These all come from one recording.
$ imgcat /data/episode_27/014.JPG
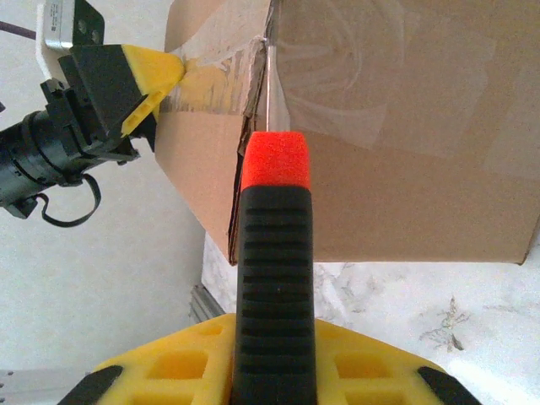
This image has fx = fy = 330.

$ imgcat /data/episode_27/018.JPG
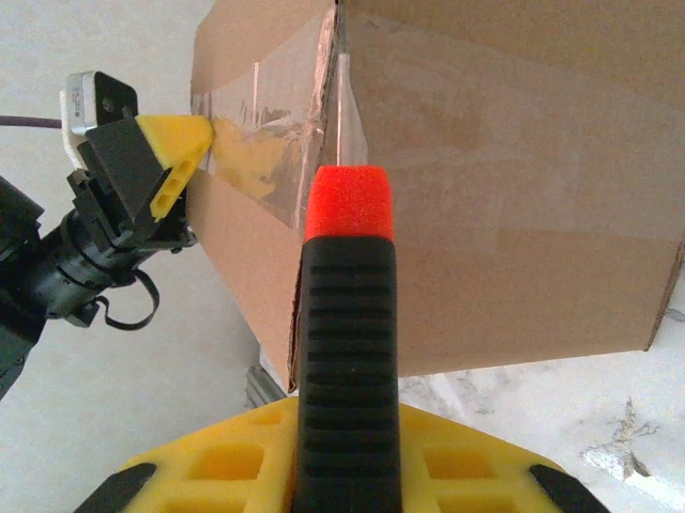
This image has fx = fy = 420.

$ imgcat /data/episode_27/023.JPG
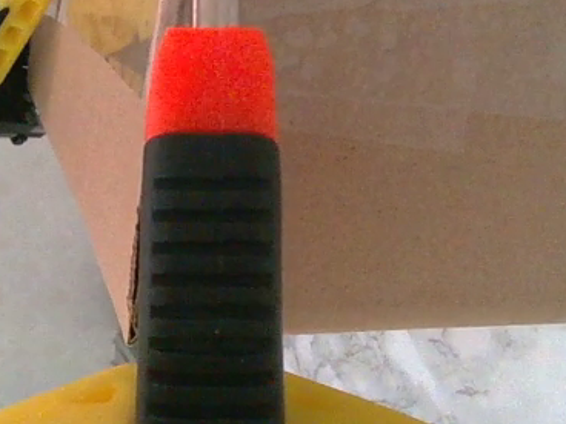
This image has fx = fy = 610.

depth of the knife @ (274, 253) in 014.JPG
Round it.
0.06 m
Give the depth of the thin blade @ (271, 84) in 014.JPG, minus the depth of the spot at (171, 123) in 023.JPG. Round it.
0.03 m
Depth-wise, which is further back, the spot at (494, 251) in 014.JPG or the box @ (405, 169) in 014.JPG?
the spot at (494, 251) in 014.JPG
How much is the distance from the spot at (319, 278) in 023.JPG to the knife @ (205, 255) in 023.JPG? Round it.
0.06 m
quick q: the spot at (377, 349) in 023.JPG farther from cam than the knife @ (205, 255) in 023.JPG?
yes
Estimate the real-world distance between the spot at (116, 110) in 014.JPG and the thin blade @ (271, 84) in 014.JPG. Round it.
0.16 m
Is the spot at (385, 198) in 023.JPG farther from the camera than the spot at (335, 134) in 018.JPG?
yes
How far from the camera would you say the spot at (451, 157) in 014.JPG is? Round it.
0.13 m
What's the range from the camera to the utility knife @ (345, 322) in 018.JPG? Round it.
0.06 m
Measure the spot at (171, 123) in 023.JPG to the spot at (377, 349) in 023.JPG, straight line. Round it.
0.27 m
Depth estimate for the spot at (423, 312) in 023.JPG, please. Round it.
0.13 m
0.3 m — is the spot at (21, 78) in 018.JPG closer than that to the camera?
no
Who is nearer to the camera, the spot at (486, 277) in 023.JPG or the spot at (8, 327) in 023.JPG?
the spot at (486, 277) in 023.JPG
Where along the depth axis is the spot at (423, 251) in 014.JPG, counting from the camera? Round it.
0.14 m
